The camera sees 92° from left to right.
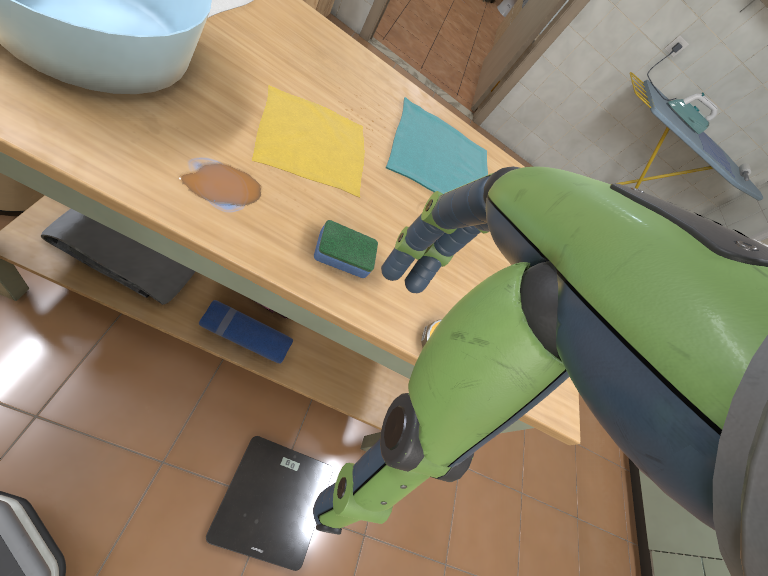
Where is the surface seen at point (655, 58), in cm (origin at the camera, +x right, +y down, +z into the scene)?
(164.4, -138.9, 224.2)

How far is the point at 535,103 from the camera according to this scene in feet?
8.59

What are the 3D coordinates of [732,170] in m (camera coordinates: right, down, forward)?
(2.181, -0.735, 2.318)

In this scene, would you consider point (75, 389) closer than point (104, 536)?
No

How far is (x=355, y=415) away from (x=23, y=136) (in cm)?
95.5

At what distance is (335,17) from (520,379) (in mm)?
3109

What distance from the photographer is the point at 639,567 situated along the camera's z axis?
5.762 feet

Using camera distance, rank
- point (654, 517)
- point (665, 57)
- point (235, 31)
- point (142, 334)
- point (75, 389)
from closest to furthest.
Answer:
point (235, 31)
point (75, 389)
point (142, 334)
point (654, 517)
point (665, 57)

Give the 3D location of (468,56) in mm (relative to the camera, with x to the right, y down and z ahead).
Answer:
(753, -2063, 3300)

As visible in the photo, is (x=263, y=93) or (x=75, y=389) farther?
(x=75, y=389)

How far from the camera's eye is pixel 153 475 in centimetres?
105.6

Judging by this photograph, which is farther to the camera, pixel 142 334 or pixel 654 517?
pixel 654 517

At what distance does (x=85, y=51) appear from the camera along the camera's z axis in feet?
1.51

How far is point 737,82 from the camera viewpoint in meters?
2.23

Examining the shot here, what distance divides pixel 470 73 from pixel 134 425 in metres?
3.40

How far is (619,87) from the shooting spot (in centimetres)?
240.9

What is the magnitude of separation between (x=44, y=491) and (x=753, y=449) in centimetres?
137.0

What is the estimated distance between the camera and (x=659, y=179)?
2801mm

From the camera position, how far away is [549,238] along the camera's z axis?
3.17 inches

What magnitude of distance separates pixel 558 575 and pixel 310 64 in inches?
79.86

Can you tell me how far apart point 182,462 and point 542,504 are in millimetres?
1481

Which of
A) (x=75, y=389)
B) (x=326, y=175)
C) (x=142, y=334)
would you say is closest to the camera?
(x=326, y=175)

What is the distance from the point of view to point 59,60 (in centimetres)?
47.3
